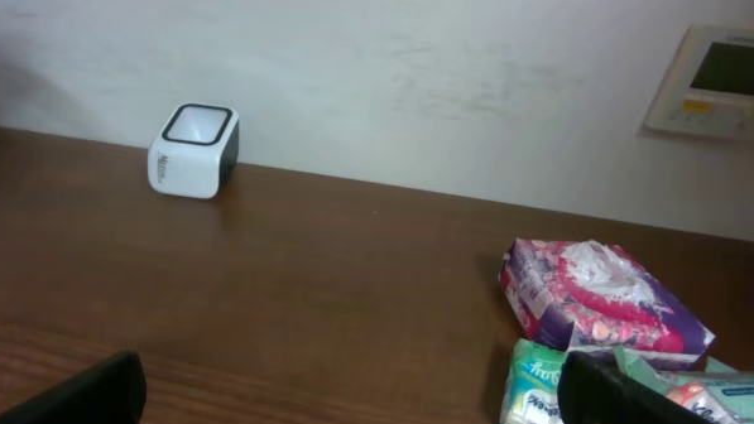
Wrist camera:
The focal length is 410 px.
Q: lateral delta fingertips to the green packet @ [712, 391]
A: 9.5 inches to the right.
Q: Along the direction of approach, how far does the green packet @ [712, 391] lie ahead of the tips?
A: 5.1 inches.
